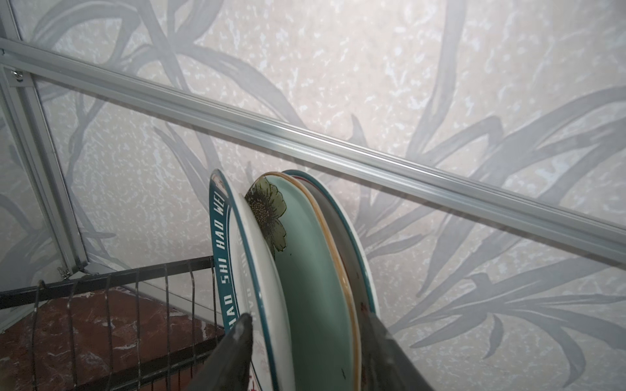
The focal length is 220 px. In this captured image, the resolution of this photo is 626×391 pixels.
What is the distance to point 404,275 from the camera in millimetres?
351

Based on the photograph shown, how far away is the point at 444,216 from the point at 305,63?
0.848ft

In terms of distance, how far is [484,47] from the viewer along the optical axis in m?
0.22

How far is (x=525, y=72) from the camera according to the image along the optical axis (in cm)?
22.2

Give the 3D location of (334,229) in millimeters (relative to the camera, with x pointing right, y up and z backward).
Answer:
(16, -18, -128)

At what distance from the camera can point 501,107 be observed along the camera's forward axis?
0.24 meters

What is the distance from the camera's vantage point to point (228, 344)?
0.244ft

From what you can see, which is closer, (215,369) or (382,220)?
(215,369)

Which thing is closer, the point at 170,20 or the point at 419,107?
the point at 419,107

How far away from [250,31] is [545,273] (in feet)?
1.59

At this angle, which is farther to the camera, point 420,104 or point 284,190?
point 420,104

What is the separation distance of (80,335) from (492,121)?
684mm

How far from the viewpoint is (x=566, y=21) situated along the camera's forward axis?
20.2 cm

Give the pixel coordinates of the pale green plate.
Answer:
(315, 270)

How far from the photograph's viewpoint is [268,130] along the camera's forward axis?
27.3 centimetres

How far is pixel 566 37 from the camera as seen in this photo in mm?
206

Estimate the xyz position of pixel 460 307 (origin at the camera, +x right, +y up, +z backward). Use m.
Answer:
(0.248, -0.166, -0.351)

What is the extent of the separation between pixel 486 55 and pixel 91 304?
0.71 metres
